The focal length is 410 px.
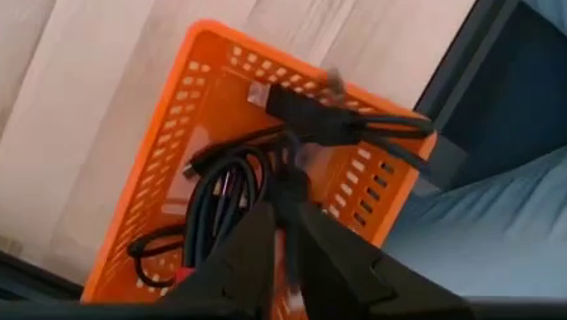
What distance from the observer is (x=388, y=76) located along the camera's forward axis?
0.23 metres

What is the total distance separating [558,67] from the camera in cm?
51.6

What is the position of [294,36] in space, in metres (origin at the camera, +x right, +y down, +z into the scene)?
(0.006, -0.067, 0.222)

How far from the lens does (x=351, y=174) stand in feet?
0.73

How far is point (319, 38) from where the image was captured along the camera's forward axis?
22.4 cm

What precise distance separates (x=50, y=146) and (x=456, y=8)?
23.7 cm

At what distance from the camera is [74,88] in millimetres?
214

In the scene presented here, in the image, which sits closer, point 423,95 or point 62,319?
point 62,319

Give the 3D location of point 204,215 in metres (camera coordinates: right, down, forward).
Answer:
(-0.040, 0.028, 0.203)

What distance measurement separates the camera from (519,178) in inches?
20.55

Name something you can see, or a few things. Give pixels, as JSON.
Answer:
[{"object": "perforated orange basket", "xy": [174, 161]}]

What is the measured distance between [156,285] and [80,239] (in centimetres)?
5.5

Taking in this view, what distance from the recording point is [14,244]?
23.0 centimetres

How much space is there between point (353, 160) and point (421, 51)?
0.07 meters

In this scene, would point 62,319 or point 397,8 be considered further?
point 397,8

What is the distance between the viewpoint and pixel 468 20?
0.23 m

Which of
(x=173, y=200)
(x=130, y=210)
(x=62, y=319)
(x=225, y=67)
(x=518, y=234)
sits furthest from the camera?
(x=518, y=234)

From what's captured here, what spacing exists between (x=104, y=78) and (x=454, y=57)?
19.3 cm
